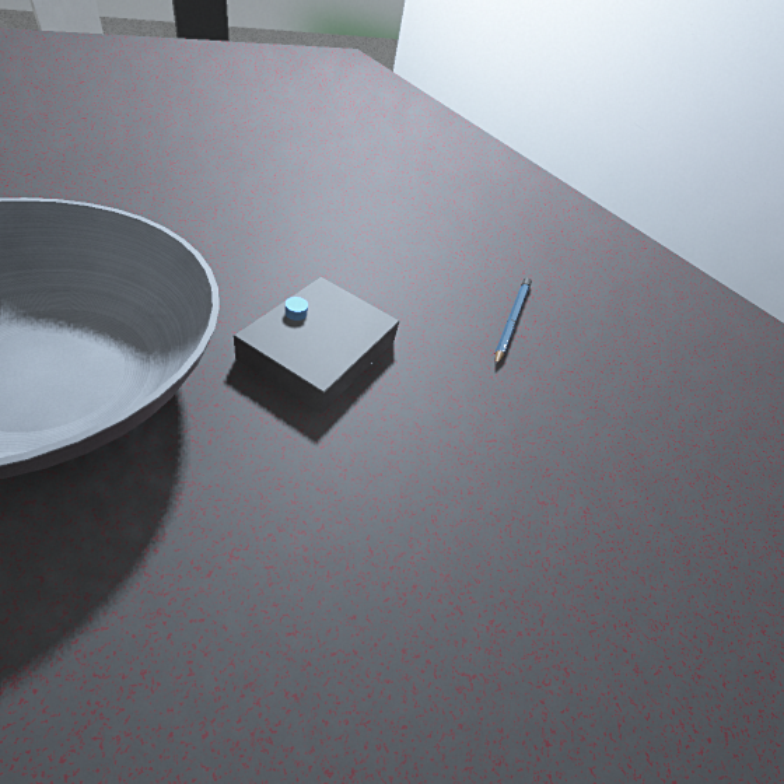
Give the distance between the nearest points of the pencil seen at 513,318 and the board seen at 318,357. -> 0.069 metres
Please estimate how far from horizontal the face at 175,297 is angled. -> 52°
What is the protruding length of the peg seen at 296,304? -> 0.007 metres
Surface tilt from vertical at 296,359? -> 90°
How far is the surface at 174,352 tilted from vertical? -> 47°
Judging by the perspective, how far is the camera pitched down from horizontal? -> 48°
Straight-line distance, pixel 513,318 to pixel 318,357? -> 0.157 metres
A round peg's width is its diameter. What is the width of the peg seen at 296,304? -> 0.013 metres
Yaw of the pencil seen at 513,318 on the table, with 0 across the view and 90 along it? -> 67°
